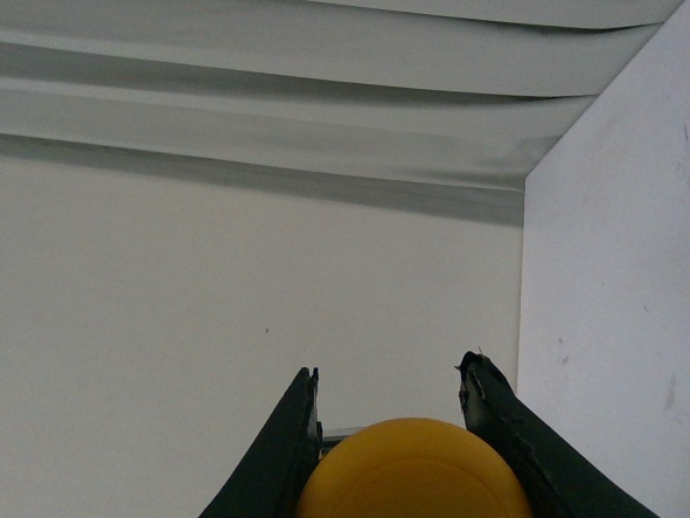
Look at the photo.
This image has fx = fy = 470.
From the camera, how far is point (x=504, y=275)? (in cm) About 79.8 centimeters
Is point (x=199, y=294) or is the yellow dome at pixel (x=416, y=481) the farther one from the camera? (Use null if it's out of view.) Point (x=199, y=294)
Estimate depth: point (x=640, y=195). (in cm) About 49.0 centimeters
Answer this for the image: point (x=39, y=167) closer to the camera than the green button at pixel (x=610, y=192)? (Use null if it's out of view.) null
